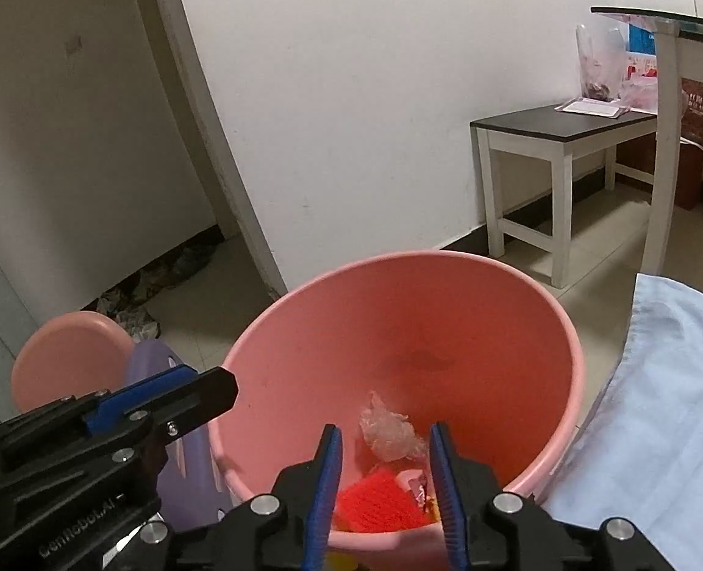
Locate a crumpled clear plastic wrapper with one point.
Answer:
[388,430]

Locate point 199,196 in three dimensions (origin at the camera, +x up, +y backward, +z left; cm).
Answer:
(48.8, -184.3, 80.3)

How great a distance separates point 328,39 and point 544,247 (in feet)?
2.577

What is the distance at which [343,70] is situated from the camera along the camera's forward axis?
2.454ft

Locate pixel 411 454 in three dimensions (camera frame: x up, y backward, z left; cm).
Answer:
(-17.2, -35.1, -6.0)

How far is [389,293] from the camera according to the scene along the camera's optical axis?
315 mm

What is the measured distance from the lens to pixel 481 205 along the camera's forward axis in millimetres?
1112

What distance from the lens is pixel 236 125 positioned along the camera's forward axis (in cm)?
69.4

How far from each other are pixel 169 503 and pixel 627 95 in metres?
1.727

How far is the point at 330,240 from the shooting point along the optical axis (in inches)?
35.65

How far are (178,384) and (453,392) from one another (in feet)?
0.885

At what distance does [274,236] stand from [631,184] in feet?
5.261

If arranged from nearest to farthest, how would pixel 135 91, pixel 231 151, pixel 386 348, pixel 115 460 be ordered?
pixel 115 460, pixel 386 348, pixel 231 151, pixel 135 91

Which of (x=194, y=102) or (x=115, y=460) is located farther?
(x=194, y=102)

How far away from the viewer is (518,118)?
939mm

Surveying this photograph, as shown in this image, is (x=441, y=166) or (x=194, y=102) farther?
(x=441, y=166)

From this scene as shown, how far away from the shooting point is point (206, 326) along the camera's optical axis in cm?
130.3

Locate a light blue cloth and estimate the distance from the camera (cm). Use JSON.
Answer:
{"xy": [690, 390], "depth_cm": 14.9}

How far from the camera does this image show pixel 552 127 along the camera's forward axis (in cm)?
81.2
